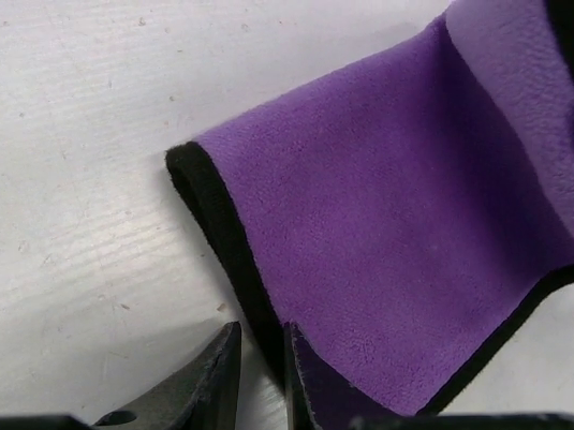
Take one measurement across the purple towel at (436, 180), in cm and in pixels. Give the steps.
True size ≈ 14.1 cm
Edge pixels: (371, 57), (514, 329)
Apparent size = sqrt((514 - 371)^2 + (329 - 57)^2) = 307 px
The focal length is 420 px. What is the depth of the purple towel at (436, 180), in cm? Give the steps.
Distance from the camera = focal length * true size / apparent size = 420 * 14.1 / 307 = 19.3 cm
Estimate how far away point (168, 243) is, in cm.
14.8
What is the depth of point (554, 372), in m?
0.22
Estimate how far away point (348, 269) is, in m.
0.17
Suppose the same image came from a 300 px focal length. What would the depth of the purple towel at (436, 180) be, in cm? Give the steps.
Distance from the camera = focal length * true size / apparent size = 300 * 14.1 / 307 = 13.8 cm
